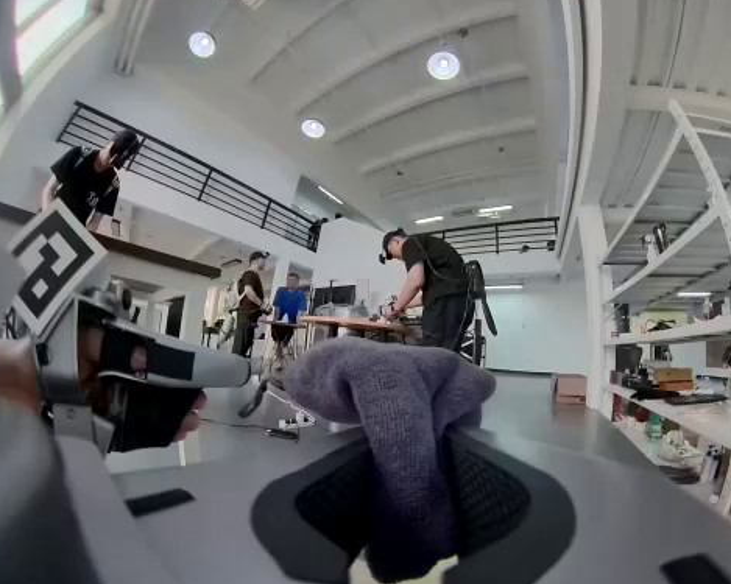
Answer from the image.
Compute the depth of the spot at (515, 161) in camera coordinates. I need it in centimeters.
496.3 cm

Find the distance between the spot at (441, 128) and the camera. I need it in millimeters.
4900 mm

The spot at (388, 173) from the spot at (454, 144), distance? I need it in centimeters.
221.5 cm

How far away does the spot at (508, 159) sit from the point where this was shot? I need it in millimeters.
4999 mm

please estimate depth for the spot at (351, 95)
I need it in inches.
181.2 in

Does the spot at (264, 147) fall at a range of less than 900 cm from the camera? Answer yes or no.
Yes

